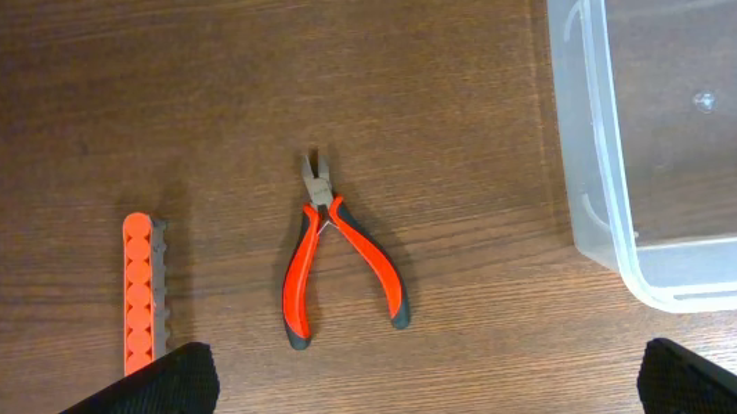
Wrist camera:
Vertical offset of the container at (711,45) w.r.t. gripper axis, gripper frame. In inches, please. Format: JSON Positive means down. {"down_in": -1.6}
Horizontally speaking, is the container at (711,45) right of the tool tip? Format: JSON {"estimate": true}
What distance is the container at (711,45) from the camera at? In inches, please. Format: JSON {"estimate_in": 10.3}
